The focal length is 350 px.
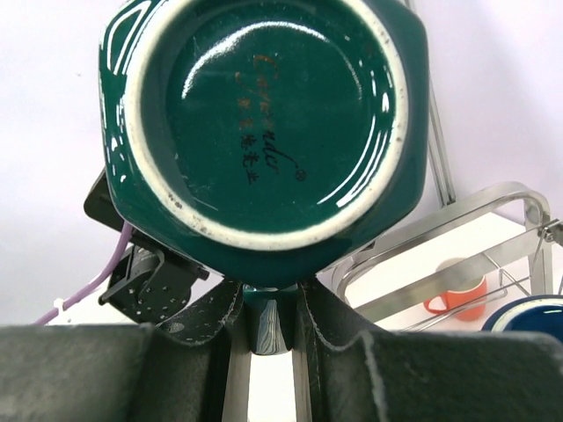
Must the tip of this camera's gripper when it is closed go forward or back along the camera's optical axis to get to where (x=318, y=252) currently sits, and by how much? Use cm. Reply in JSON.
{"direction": "back", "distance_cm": 5.8}

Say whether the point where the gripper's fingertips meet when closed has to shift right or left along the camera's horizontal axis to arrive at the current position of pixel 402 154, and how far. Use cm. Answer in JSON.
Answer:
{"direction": "right", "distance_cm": 3.5}

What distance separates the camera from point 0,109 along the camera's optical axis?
50.0 cm

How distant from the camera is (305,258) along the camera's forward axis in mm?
91

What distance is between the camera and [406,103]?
8.4 centimetres

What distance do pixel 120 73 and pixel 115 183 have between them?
0.027 metres

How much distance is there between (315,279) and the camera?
0.359 ft

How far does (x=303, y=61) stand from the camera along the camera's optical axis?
0.085 metres

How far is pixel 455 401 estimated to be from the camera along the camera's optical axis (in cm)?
3.0

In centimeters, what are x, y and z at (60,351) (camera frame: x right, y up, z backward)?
(-2.1, -1.3, -3.2)

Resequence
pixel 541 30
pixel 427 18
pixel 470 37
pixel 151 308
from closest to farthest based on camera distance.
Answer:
pixel 151 308, pixel 541 30, pixel 470 37, pixel 427 18

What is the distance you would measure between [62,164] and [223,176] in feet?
1.911

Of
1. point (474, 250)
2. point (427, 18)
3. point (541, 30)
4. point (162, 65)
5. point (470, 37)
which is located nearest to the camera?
point (162, 65)

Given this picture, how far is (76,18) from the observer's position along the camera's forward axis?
0.490m

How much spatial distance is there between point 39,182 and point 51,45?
0.211 m

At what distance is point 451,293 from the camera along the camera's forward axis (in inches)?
23.19

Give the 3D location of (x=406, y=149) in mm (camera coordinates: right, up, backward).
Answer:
(32, 17, -89)

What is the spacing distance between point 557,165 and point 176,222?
0.721 meters

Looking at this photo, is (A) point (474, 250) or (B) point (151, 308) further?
(A) point (474, 250)

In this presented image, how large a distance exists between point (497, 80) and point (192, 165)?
683 mm

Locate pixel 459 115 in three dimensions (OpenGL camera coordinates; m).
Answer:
(0.377, 0.208, -0.722)

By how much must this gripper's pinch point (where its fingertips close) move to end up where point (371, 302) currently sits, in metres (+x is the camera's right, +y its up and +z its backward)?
(0.087, -0.062, -0.169)

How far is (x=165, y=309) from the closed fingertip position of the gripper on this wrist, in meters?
0.199

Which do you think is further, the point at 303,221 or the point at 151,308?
the point at 151,308

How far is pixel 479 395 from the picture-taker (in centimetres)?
3.0

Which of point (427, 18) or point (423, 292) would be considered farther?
point (427, 18)
